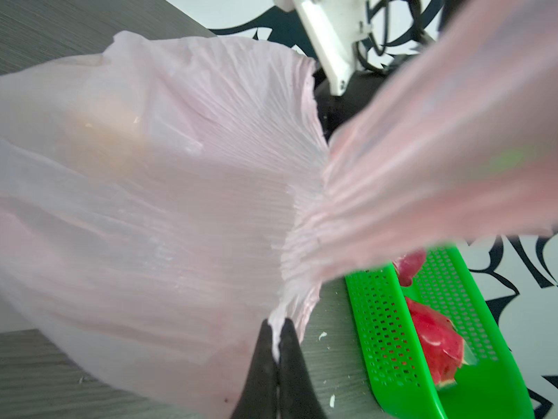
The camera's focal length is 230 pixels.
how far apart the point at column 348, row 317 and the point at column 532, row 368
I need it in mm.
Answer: 626
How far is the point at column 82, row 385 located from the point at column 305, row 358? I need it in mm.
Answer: 206
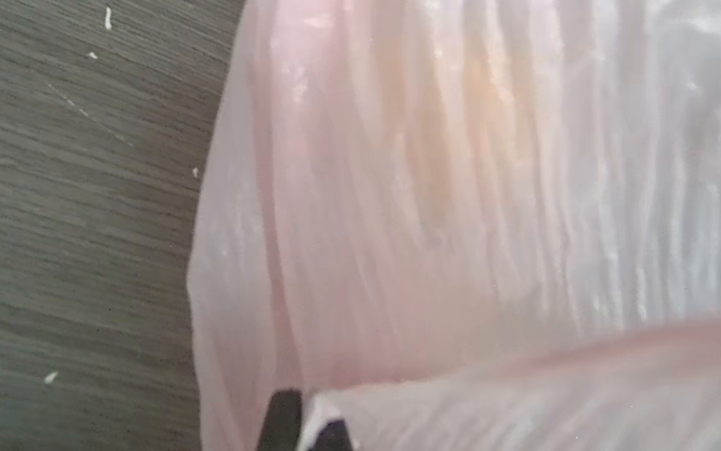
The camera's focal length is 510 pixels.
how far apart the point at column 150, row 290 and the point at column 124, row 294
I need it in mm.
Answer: 8
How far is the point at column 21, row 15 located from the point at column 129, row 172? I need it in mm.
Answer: 68
